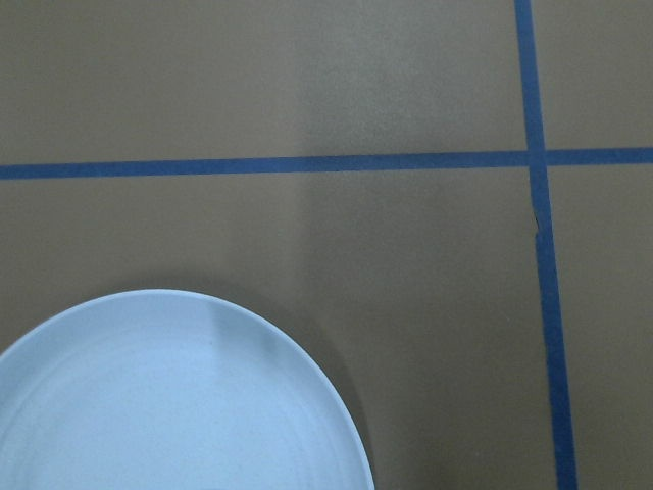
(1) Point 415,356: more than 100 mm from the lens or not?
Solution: Yes
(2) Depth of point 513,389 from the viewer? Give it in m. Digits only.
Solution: 0.246
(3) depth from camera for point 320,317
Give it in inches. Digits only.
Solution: 10.4
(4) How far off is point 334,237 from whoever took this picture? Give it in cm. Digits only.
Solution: 27.4
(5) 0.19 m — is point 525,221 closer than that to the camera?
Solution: No
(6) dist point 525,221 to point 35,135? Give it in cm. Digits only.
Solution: 31.3
